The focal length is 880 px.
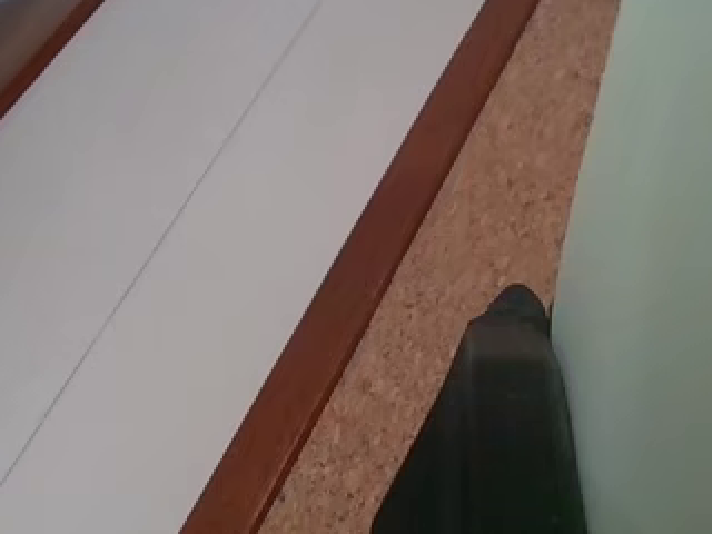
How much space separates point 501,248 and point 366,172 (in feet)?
0.239

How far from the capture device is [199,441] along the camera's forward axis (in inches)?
8.28

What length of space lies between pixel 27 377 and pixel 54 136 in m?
0.157

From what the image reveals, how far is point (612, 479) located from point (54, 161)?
356 millimetres

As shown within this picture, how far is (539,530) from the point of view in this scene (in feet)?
0.200

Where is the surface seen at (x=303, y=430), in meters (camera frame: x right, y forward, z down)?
(-0.010, 0.173, 0.032)

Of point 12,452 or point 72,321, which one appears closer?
point 12,452

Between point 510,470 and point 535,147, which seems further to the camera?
point 535,147

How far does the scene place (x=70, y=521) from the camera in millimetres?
221

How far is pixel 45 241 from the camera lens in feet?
1.104

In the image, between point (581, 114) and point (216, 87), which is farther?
point (216, 87)

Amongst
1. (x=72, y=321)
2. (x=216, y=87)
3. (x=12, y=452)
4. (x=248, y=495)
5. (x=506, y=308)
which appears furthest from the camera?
(x=216, y=87)

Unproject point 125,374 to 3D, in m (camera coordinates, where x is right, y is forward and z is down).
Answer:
(-0.061, 0.248, 0.029)

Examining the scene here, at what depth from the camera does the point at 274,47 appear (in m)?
0.328

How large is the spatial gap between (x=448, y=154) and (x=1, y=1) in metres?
0.511

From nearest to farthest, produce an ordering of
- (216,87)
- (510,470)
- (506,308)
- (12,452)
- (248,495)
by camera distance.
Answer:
(510,470)
(506,308)
(248,495)
(12,452)
(216,87)

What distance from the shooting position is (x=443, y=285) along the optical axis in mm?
177

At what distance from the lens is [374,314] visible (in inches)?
7.28

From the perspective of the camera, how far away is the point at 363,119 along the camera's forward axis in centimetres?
25.7

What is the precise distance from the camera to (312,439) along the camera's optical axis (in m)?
0.173

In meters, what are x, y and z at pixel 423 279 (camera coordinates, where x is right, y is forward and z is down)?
(0.014, 0.183, 0.003)

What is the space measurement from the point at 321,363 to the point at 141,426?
0.069 m

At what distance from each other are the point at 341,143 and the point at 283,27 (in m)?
0.099
